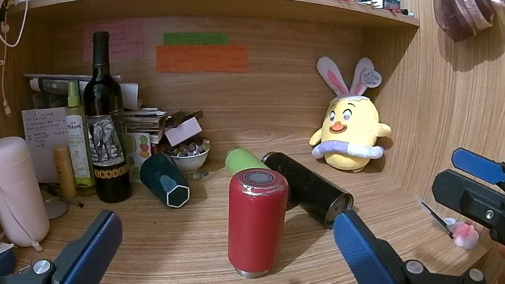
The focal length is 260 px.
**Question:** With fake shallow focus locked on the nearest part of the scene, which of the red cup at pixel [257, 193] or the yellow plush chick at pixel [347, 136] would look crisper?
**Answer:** the red cup

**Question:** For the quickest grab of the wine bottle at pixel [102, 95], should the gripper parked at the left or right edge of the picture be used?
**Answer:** left

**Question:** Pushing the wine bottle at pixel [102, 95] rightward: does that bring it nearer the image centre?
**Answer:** yes

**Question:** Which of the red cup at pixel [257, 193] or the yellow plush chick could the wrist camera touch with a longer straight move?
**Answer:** the yellow plush chick

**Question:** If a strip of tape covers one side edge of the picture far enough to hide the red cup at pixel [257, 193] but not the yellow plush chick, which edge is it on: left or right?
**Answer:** left

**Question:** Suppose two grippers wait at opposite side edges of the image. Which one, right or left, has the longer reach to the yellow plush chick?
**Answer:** left

